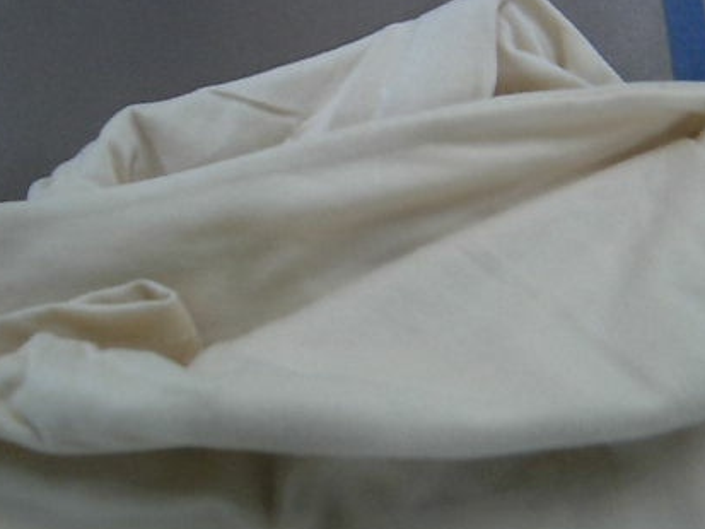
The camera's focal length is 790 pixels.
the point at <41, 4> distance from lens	215 millimeters
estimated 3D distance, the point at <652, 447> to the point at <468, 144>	80 millimeters
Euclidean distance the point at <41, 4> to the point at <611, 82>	153 millimeters
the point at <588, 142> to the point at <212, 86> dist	96 millimeters
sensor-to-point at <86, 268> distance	182 millimeters
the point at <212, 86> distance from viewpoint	205 millimeters
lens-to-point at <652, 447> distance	180 millimeters
